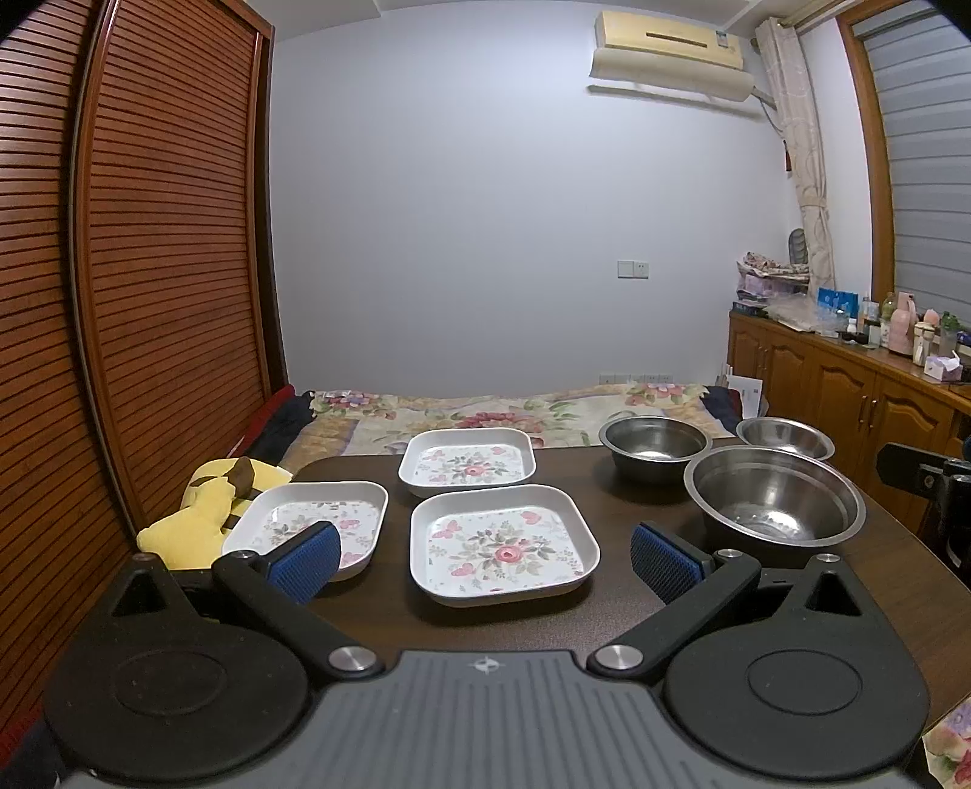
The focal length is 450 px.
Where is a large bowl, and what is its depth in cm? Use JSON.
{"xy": [777, 505], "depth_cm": 38.3}
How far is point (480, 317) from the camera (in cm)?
223.3
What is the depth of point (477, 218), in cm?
205.8
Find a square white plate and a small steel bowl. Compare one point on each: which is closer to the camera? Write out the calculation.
Square white plate: at (524, 541), depth ≈ 39.3 cm
Small steel bowl: at (669, 445), depth ≈ 51.7 cm
Comparison: 39.3 < 51.7
Answer: square white plate
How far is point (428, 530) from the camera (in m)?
0.415
